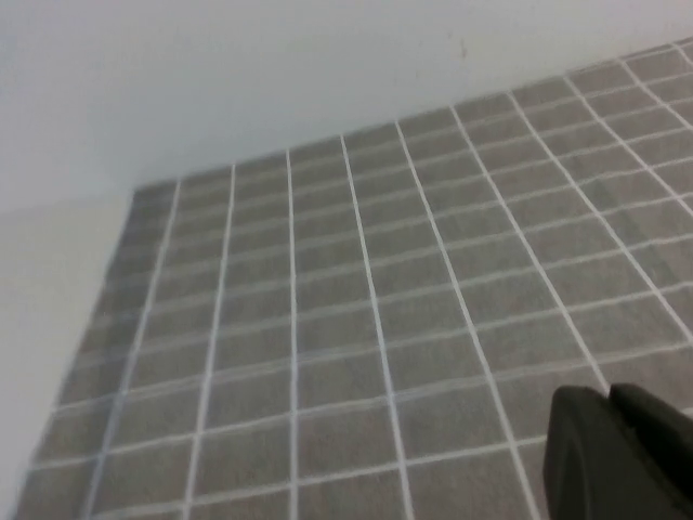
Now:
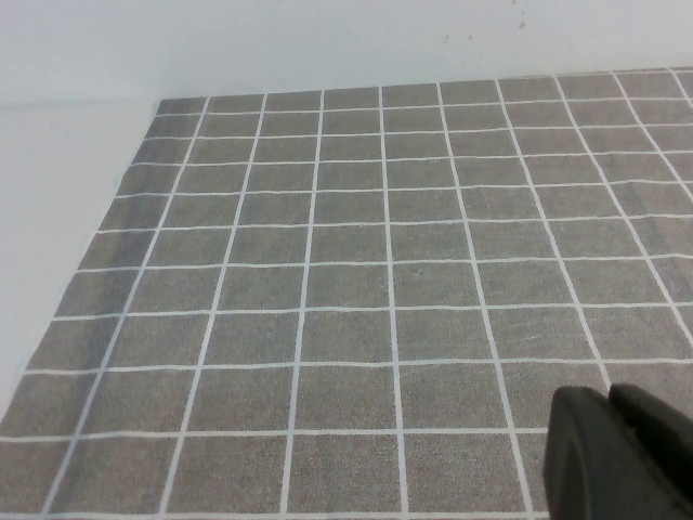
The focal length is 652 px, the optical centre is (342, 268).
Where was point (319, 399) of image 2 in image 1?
[320, 447]
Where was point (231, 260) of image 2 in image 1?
[220, 327]
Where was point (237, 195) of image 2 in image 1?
[219, 266]
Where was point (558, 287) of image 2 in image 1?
[541, 296]
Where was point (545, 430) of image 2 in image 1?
[544, 438]
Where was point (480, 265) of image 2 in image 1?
[462, 289]
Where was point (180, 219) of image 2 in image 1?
[166, 299]
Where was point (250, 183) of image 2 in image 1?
[230, 253]
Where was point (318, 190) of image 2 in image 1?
[296, 246]
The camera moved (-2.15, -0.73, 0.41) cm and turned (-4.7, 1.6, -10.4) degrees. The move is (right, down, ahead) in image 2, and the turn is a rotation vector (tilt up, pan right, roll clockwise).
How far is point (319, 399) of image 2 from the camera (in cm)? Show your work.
Match in image 1: (320, 447)
Lens distortion: small
Corrected for the turn = (320, 447) rotated by (4.7, -1.6, 10.4) degrees = (276, 383)
Parallax in x = 276 − 319 = -43 px
Pixels from centre = 276 − 342 = -66 px
Depth = (focal length × move right − pixels from centre × move ahead) / parallax = (652 × (-2.15) − (-66) × 0.41) / (-43) = (-1401.8 − (-27.06)) / (-43) = -1374.74 / (-43) = 32.0 cm
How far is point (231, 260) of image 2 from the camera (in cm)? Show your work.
Match in image 1: (220, 327)
Lens distortion: small
Corrected for the turn = (220, 327) rotated by (4.7, -1.6, 10.4) degrees = (198, 249)
Parallax in x = 198 − 231 = -33 px
Pixels from centre = 198 − 342 = -144 px
Depth = (focal length × move right − pixels from centre × move ahead) / parallax = (652 × (-2.15) − (-144) × 0.41) / (-33) = (-1401.8 − (-59.04)) / (-33) = -1342.76 / (-33) = 40.7 cm
